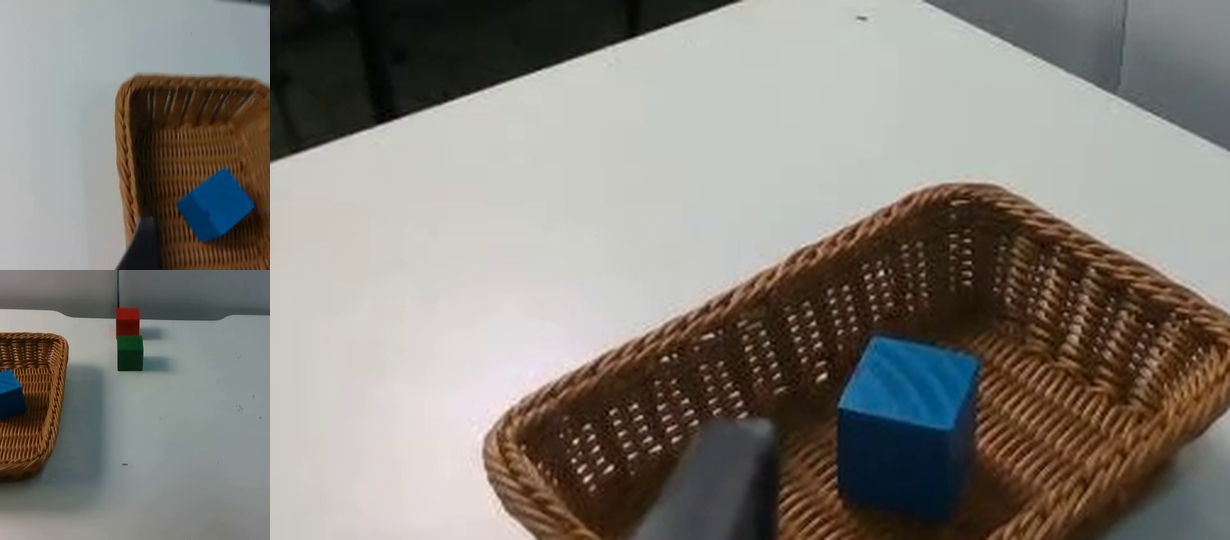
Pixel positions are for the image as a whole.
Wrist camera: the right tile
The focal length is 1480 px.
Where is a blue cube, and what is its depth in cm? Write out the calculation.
Pixel: (904, 425)
Edge pixels: (888, 512), (924, 345)
Size in the image = √((924 − 888)² + (512 − 345)²) = 171 px
True size ≈ 7.1 cm
Depth = focal length × true size ÷ size in the image = 1480 × 7.1 ÷ 171 = 61.5 cm
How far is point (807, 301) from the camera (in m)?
0.696
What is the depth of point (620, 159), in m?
0.906
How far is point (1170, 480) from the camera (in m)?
0.665
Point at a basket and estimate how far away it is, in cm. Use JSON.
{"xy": [1182, 343], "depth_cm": 66.5}
